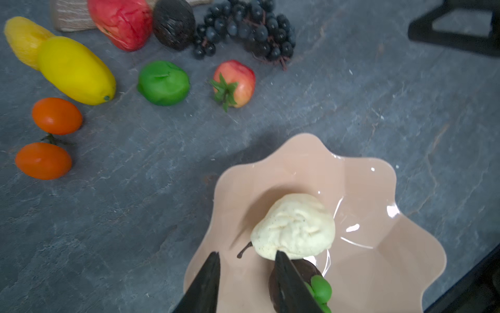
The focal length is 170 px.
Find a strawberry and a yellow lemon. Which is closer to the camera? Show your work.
Strawberry: pixel (233, 82), depth ≈ 22.5 cm
Yellow lemon: pixel (72, 67), depth ≈ 20.2 cm
Comparison: 20.2 < 22.5
Closer to the camera: yellow lemon
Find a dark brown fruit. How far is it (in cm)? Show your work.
Pixel: (174, 23)
Opposite edges: (153, 25), (195, 25)
Size in the image = 195 - 153 = 42 px
True size ≈ 5.8 cm
Depth = focal length × true size / size in the image = 170 × 5.8 / 42 = 23.5 cm
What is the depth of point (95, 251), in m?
0.210
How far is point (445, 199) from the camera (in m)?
0.264
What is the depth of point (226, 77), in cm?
22.6
